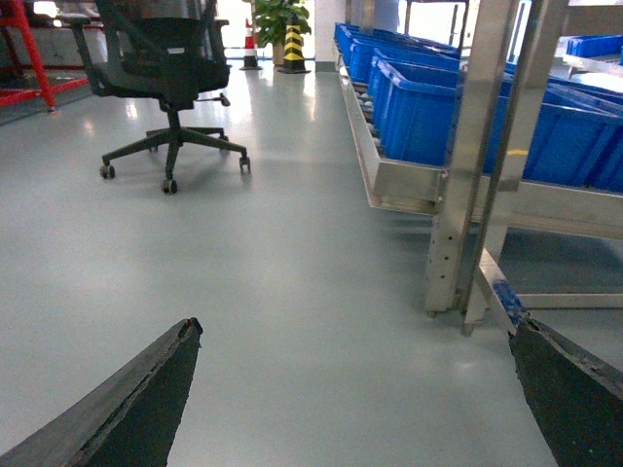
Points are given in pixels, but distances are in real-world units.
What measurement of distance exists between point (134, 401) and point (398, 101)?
0.814 meters

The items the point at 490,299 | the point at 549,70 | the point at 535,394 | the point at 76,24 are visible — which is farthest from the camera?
the point at 76,24

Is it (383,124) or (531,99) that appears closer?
(531,99)

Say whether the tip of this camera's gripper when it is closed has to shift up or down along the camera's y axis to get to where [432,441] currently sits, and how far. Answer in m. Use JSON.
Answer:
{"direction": "down", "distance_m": 0.325}

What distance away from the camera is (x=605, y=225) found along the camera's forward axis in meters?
0.861

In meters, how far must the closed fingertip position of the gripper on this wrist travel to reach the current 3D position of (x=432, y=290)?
0.829

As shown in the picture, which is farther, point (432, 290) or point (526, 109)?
point (432, 290)

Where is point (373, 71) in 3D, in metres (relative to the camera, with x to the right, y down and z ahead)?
(0.191, -0.597, 1.358)

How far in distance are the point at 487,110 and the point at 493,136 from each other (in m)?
0.153

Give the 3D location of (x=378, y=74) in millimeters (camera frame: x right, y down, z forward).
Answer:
(185, -523, 1210)

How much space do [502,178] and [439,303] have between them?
0.342 metres

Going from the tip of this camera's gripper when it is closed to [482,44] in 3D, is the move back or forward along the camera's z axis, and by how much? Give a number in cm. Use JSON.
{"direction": "forward", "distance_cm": 51.6}

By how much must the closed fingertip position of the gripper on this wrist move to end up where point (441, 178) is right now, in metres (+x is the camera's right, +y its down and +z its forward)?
(0.239, -0.151, 0.687)

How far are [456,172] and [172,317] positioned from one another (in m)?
0.720

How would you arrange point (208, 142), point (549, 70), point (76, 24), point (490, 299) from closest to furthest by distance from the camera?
point (549, 70), point (490, 299), point (76, 24), point (208, 142)

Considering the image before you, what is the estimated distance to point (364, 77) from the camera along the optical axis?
5.388 feet

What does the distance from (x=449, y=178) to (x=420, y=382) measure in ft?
1.343

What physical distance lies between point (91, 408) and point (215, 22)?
6.180 ft

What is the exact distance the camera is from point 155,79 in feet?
4.760

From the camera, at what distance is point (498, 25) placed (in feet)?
1.969

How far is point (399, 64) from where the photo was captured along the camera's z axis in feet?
3.362

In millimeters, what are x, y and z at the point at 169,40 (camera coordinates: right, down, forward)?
(-558, -757, 1450)

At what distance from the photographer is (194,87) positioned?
1504 millimetres

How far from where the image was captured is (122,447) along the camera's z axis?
0.072m

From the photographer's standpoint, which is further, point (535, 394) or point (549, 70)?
point (549, 70)

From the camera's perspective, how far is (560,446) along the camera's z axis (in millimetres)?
83

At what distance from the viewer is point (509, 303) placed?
680mm
